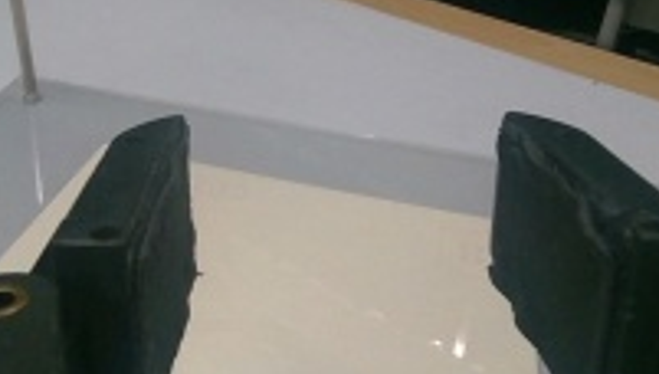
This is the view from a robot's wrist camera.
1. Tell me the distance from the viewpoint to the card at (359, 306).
251 millimeters.
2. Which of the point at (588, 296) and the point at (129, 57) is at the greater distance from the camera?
The point at (129, 57).
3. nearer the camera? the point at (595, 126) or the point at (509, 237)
The point at (509, 237).
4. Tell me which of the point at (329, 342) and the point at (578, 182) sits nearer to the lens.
The point at (578, 182).
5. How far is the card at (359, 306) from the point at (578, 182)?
174 millimeters.
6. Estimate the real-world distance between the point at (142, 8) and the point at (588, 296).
418 millimeters.
